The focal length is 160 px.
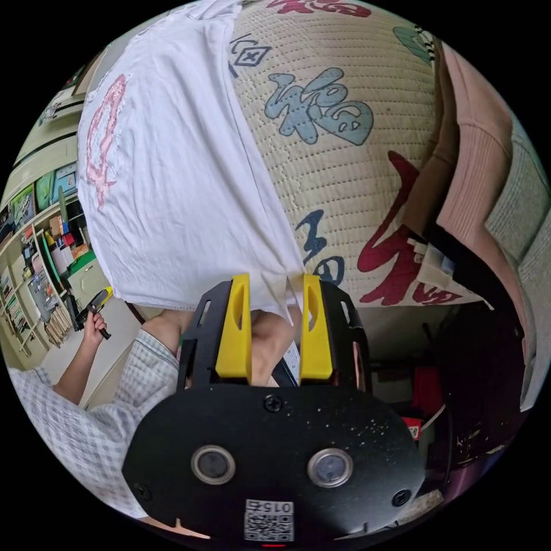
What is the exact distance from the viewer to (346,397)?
4.5 cm

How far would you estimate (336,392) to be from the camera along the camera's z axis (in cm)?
4.7

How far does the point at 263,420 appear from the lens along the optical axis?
40mm
